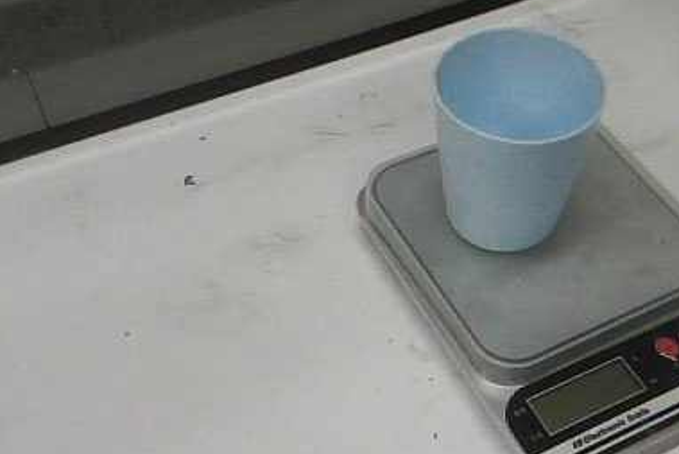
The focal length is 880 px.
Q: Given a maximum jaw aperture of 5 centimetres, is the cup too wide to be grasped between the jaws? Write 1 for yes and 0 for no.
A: 1
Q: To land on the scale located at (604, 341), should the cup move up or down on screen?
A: Down.
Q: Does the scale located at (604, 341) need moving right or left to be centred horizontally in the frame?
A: Left.
